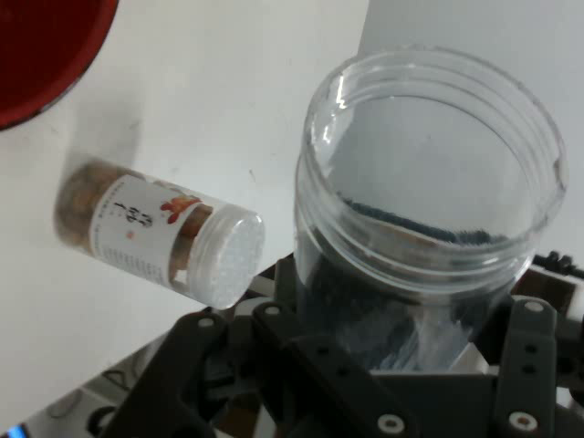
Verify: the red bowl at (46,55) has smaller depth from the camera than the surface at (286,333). no
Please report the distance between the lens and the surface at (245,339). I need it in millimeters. 139 mm
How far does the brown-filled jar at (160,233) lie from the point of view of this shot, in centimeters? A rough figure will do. 33 cm
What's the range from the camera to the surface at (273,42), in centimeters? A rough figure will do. 55 cm
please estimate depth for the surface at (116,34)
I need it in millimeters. 355 mm
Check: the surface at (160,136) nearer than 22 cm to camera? no
